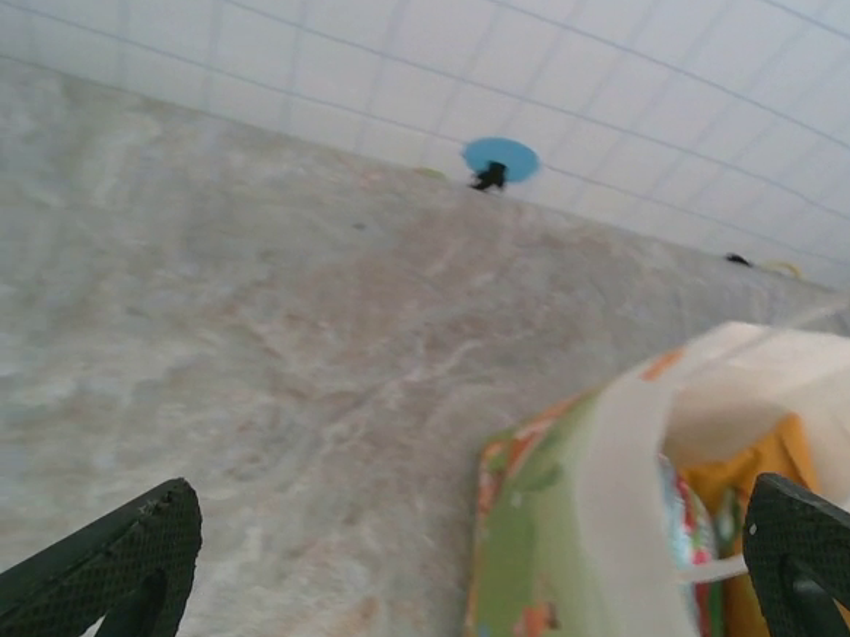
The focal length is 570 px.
How far must the end effector travel sideways and vertically to aim directly at the white loop handle in inches? Roughly is fine. Number only. Count right and up as positive.
[5, -6]
Depth estimate for the white loop handle, please. Use inches. Roughly is fine. Number only.
11
